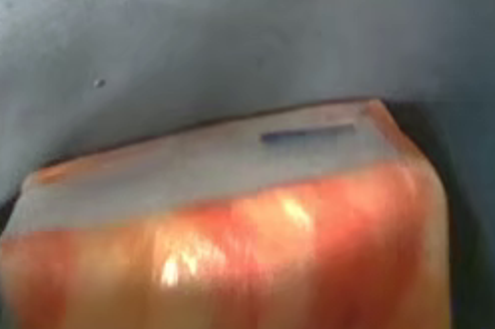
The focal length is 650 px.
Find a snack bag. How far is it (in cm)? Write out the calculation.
Pixel: (218, 262)
Opposite edges: (13, 316), (447, 282)
Span in the image = √((447 - 13)² + (316 - 282)²) = 435 px
Physical span ≈ 5.3 cm
Depth = focal length × physical span / span in the image = 650 × 5.3 / 435 = 7.9 cm
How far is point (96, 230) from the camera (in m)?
0.079
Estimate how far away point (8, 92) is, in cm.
9.3
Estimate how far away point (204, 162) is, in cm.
8.7
